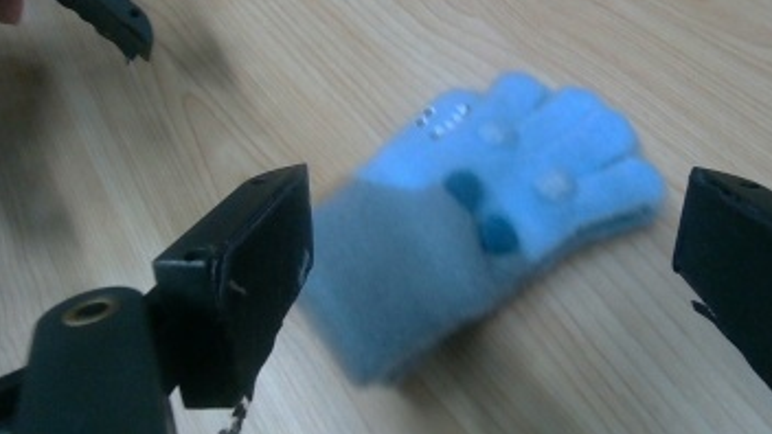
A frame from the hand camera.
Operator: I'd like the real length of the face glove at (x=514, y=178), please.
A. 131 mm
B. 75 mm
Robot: A
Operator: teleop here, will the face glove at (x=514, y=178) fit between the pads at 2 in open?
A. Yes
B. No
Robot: B
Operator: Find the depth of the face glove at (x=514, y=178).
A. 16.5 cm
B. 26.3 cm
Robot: A
